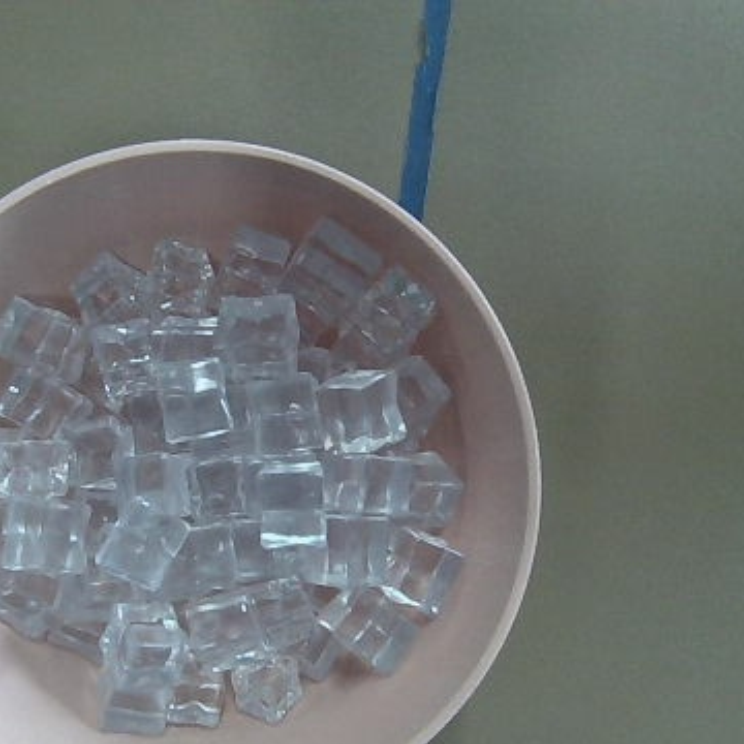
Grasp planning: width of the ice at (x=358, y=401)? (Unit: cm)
2.4 cm.
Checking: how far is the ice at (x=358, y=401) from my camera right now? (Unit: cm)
31.2 cm.
